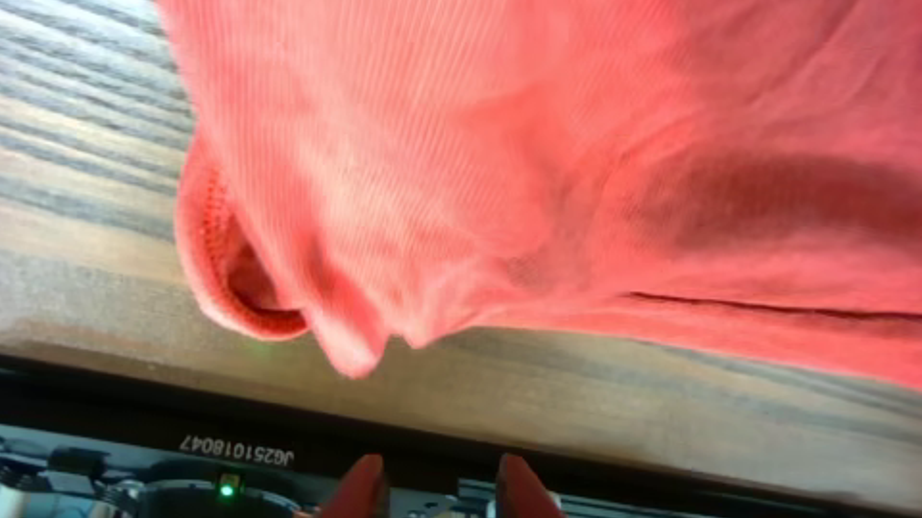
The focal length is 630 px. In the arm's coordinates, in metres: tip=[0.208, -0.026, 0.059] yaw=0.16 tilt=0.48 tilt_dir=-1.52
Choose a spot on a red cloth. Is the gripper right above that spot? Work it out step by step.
Red cloth: pixel (673, 131)
Going straight down, the gripper lands at: (464, 150)
Error right in the picture ~ 0.042 m
Error up in the picture ~ 0.011 m
Picture right, in the arm's axes = (cos(yaw), sin(yaw)) = (cos(0.16), sin(0.16)) = (0.987, 0.159)
Picture up, in the arm's axes = (-sin(yaw), cos(yaw)) = (-0.159, 0.987)
Move = error right * picture right + error up * picture up = 0.042 * (0.987, 0.159) + 0.011 * (-0.159, 0.987) = (0.040, 0.018) m
New position = tip + move = (0.208, -0.026) + (0.040, 0.018) = (0.248, -0.008) m
Distance to move = sqrt(0.040**2 + 0.018**2) = 0.044 m
Lined up (within 0.02 m)? 0.044 >= 0.02, so no
